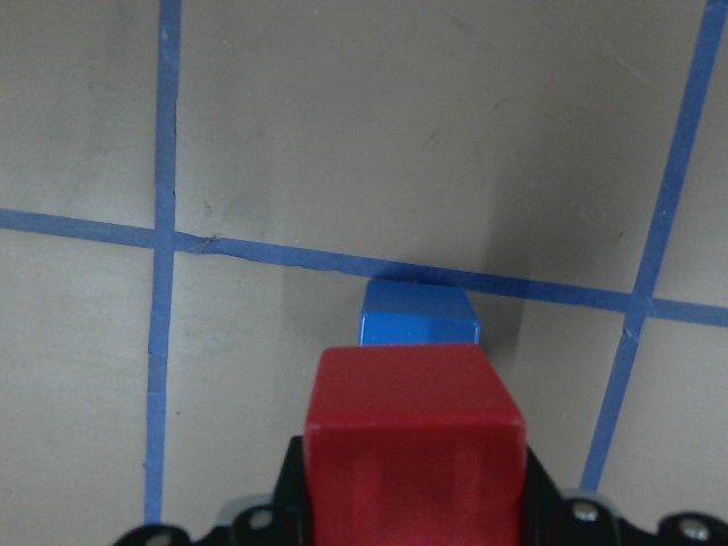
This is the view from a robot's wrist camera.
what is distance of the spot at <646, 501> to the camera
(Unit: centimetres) About 28.9 cm.
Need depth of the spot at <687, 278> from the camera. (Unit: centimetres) About 25.7 cm.
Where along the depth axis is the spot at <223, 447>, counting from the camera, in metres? About 0.291 m.
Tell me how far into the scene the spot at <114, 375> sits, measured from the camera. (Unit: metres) About 0.283 m.
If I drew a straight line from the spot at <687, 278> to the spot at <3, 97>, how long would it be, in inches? About 13.3 in.
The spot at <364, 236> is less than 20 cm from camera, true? No.
